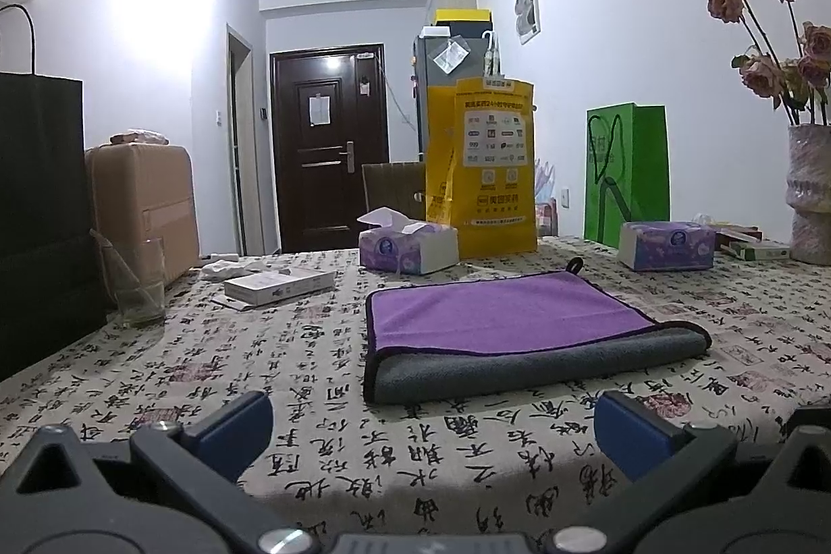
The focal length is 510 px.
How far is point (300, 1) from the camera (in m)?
4.353
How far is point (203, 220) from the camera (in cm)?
301.6
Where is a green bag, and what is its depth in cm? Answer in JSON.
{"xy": [626, 137], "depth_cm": 84.6}
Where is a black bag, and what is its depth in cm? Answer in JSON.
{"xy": [15, 176], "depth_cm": 39.2}
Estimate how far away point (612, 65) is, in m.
1.670
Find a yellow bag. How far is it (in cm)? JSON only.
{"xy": [480, 152], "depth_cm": 81.5}
